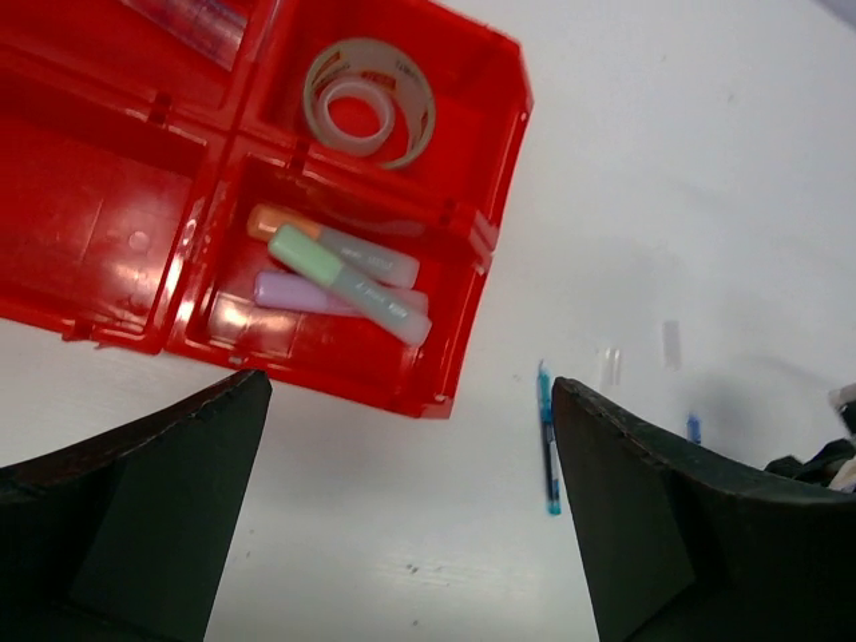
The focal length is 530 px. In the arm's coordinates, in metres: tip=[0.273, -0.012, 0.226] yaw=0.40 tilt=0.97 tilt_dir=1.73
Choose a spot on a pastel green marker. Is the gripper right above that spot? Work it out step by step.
Pastel green marker: at (313, 261)
Spot straight below the gripper: (314, 364)
Offset right in the picture ≈ -0.005 m
Offset up in the picture ≈ 0.064 m
Picture right, in the arm's axes = (cos(yaw), sin(yaw)) = (cos(0.40), sin(0.40)) = (0.921, 0.389)
Picture up, in the arm's axes = (-sin(yaw), cos(yaw)) = (-0.389, 0.921)
Move = offset right × picture right + offset up × picture up = -0.005 × (0.921, 0.389) + 0.064 × (-0.389, 0.921) = (-0.030, 0.057) m
Goal = tip + move = (0.273, -0.012) + (-0.030, 0.057) = (0.243, 0.045) m
Length of the move = √((-0.030)² + 0.057²) = 0.064 m
Lined up (within 0.02 m)? 0.064 ≥ 0.02, so no
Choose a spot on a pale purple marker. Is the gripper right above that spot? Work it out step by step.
Pale purple marker: at (281, 290)
Spot straight below the gripper: (314, 364)
Offset right in the picture ≈ -0.024 m
Offset up in the picture ≈ 0.047 m
Picture right, in the arm's axes = (cos(yaw), sin(yaw)) = (cos(0.40), sin(0.40)) = (0.921, 0.389)
Picture up, in the arm's axes = (-sin(yaw), cos(yaw)) = (-0.389, 0.921)
Move = offset right × picture right + offset up × picture up = -0.024 × (0.921, 0.389) + 0.047 × (-0.389, 0.921) = (-0.040, 0.034) m
Goal = tip + move = (0.273, -0.012) + (-0.040, 0.034) = (0.233, 0.022) m
Length of the move = √((-0.040)² + 0.034²) = 0.052 m
Lined up (within 0.02 m)? 0.052 ≥ 0.02, so no
